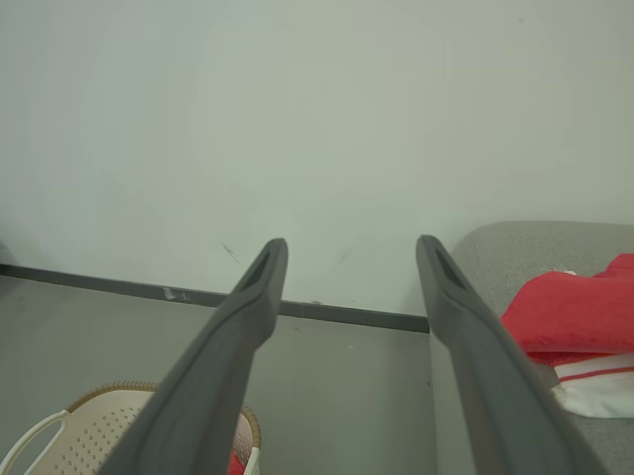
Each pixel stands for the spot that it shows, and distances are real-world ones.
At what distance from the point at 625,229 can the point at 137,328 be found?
96.0 centimetres

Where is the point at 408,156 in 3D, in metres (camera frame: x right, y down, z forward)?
(0.150, -0.132, 0.515)

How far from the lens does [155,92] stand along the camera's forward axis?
1.898 ft

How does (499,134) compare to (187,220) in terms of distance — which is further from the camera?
(187,220)

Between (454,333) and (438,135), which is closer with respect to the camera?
(454,333)

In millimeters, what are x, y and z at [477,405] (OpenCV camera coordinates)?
(32, 34, 63)

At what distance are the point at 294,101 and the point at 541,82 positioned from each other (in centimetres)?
35.1

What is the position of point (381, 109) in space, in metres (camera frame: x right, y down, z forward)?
(0.100, -0.197, 0.488)

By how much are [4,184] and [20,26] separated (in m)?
0.413

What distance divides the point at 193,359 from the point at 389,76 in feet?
1.599

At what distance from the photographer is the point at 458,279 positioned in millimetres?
84

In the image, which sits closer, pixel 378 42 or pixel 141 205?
pixel 378 42

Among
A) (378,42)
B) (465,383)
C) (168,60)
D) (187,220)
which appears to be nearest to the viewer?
(465,383)

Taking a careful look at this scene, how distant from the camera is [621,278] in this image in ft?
0.761

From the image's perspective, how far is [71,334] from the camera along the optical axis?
2.616ft

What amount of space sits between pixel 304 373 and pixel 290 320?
0.153m

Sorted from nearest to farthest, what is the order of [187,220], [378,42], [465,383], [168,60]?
[465,383] → [378,42] → [168,60] → [187,220]

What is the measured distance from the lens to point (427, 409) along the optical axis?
582mm

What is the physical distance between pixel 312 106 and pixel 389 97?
0.400 ft

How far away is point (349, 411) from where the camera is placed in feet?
1.950

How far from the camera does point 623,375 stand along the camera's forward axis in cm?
20.4

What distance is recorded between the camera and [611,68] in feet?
1.230

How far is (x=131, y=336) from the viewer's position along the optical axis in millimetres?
784
